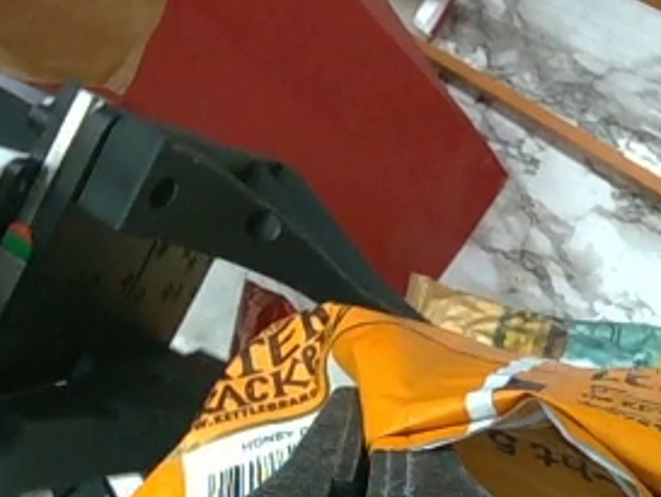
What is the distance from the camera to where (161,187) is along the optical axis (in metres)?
0.21

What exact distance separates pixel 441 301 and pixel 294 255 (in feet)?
0.99

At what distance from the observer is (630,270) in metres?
0.54

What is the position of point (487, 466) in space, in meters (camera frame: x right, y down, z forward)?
(0.024, 0.033, 0.140)

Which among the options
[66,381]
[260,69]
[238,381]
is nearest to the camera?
[238,381]

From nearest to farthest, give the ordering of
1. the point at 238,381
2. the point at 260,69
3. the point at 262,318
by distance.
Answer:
the point at 238,381
the point at 260,69
the point at 262,318

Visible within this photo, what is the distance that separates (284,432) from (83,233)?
81 millimetres

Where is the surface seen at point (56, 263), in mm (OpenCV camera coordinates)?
(-57, 3, 207)

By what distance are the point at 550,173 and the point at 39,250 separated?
0.44 m

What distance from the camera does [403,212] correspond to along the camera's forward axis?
21.11 inches

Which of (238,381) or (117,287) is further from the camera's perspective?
(117,287)

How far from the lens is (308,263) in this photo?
9.35 inches

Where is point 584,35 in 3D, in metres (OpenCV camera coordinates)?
(0.168, -0.140, 0.619)

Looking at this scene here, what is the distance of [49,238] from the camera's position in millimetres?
201

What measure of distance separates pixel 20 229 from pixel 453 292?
1.170 feet

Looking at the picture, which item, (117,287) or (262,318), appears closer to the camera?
(117,287)

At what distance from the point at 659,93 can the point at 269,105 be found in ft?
0.86

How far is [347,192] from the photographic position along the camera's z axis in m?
0.50

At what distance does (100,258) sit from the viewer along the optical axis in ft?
0.72

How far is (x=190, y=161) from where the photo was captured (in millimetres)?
206

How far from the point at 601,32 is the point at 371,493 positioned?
22.33 inches

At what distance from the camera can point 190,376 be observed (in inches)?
10.05

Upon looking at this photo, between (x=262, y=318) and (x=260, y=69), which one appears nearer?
(x=260, y=69)
